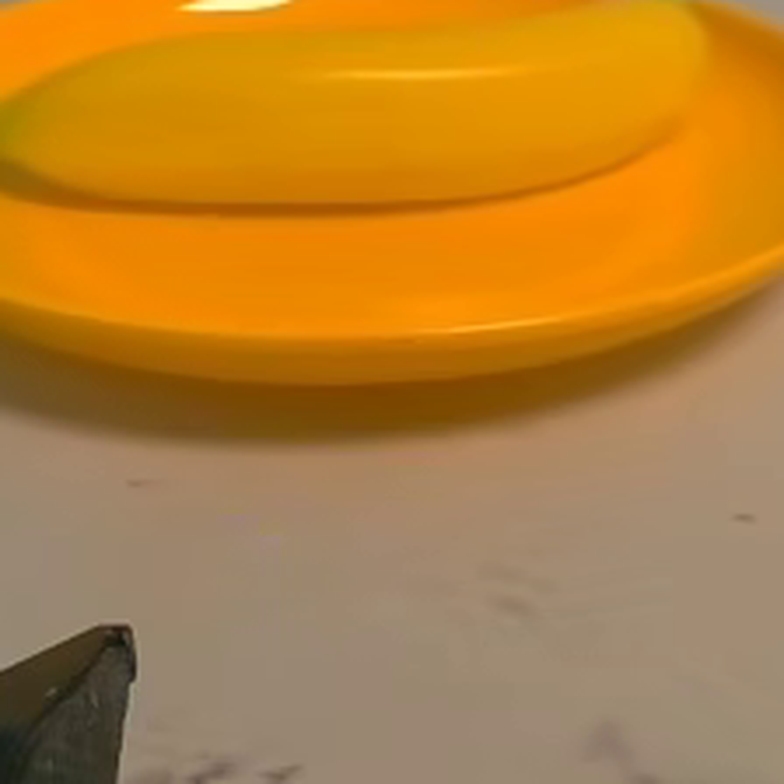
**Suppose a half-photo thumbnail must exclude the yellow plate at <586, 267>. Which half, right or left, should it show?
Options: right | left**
left

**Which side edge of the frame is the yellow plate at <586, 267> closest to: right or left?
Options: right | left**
right

